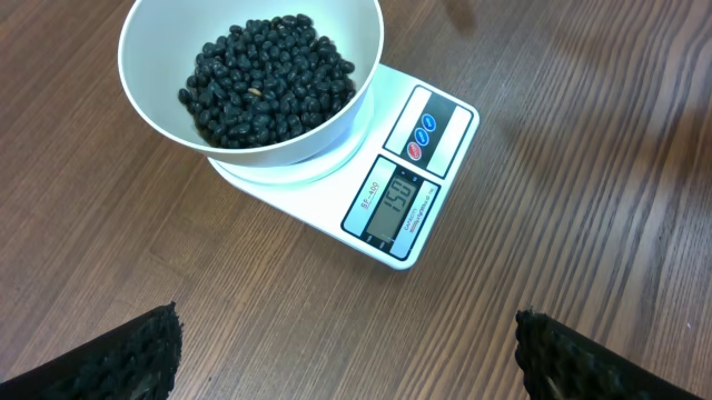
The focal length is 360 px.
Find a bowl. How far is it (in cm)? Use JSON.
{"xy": [169, 26], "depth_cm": 25.7}
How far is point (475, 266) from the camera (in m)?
0.283
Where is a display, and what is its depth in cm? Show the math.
Location: (402, 190)
Endpoints: (378, 238), (406, 182)
Apparent span = √((406 - 378)² + (238 - 182)²) = 63 px
Physical span ≈ 5.0 cm
Depth = focal length × physical span / apparent span = 360 × 5.0 / 63 = 28.6 cm
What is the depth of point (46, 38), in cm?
35.6
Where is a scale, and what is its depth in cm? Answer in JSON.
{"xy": [364, 190], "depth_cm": 27.9}
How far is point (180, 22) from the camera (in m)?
0.263
